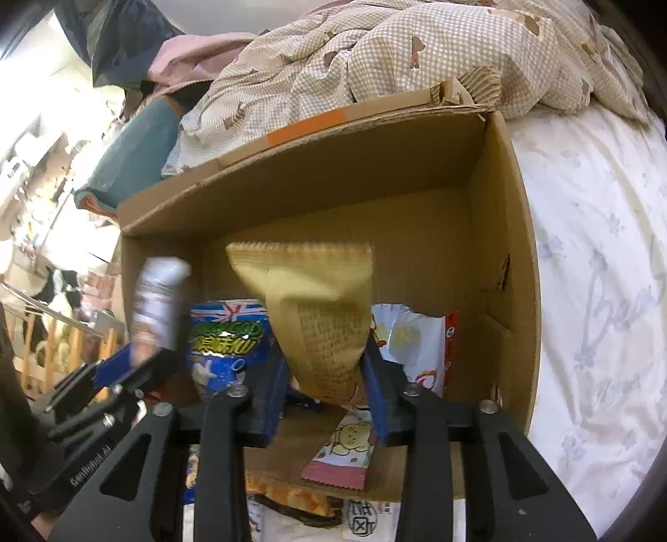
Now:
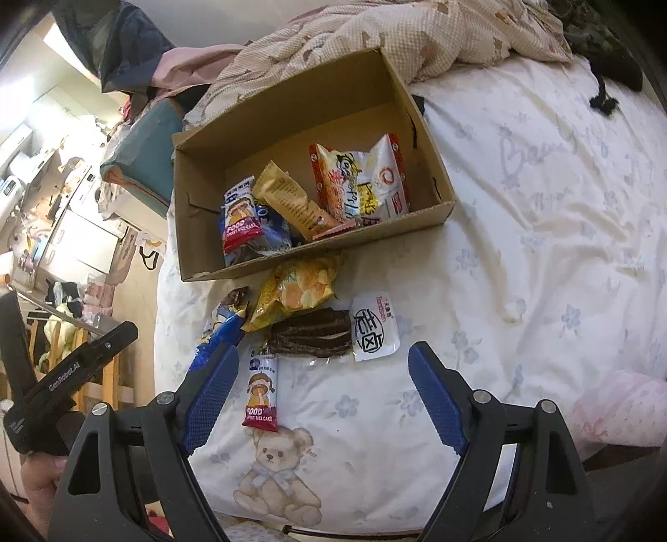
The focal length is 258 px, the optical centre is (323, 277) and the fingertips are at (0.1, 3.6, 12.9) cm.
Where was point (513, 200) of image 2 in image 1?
[577, 387]
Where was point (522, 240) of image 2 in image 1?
[565, 442]
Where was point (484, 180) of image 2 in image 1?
[557, 351]
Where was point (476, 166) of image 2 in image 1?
[554, 324]
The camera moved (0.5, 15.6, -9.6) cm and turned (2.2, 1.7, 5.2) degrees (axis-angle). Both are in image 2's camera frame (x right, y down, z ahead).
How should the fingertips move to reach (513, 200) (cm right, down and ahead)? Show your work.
Same point in image 1: (577, 387)
Lens distortion: too large to triangulate
Depth ≈ 20.9 cm
Right of the camera ≈ 20.2 cm
Down from the camera ≈ -8.1 cm
Offset = (right, down, depth) - fingertips = (20.2, -8.1, 20.9) - (0.1, 3.6, 12.9) = (20.1, -11.7, 8.0) cm
Between the fingers? no
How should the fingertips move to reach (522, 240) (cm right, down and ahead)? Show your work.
Same point in image 1: (565, 442)
Lens distortion: too large to triangulate
Depth ≈ 19.2 cm
Right of the camera ≈ 19.4 cm
Down from the camera ≈ -3.5 cm
Offset = (right, down, depth) - fingertips = (19.4, -3.5, 19.2) - (0.1, 3.6, 12.9) = (19.3, -7.1, 6.3) cm
Between the fingers? no
